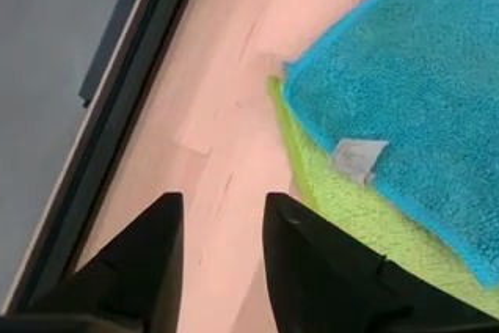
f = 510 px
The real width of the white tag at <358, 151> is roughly 1.9 centimetres.
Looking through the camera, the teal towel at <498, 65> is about 23.3 centimetres away.
